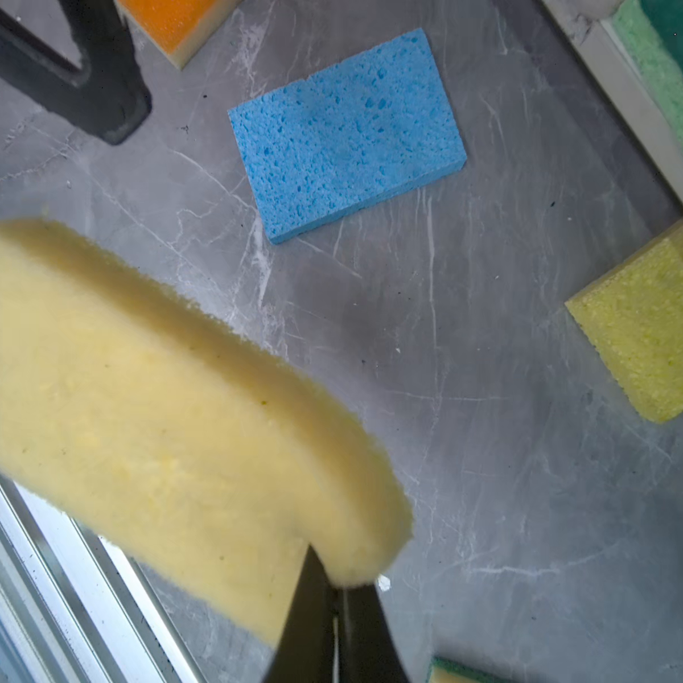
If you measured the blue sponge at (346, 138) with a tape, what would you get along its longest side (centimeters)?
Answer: 11.9
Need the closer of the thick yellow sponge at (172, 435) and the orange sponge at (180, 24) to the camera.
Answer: thick yellow sponge
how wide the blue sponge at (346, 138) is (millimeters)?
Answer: 77
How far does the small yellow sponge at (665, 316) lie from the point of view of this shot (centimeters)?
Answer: 20.3
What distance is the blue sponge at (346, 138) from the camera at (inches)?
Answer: 8.5
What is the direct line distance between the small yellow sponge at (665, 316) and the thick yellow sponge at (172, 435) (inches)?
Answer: 9.6
